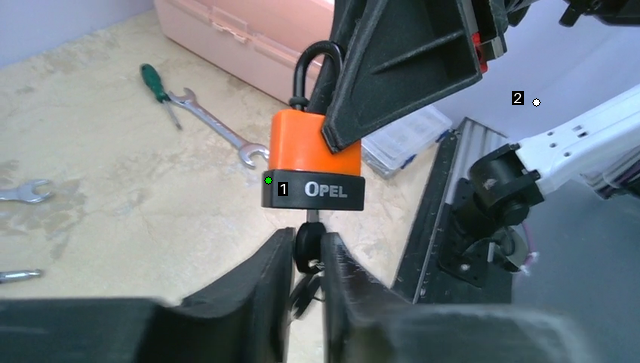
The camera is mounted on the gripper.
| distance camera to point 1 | 136mm. |
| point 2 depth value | 623mm. |
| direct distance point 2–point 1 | 672mm. |
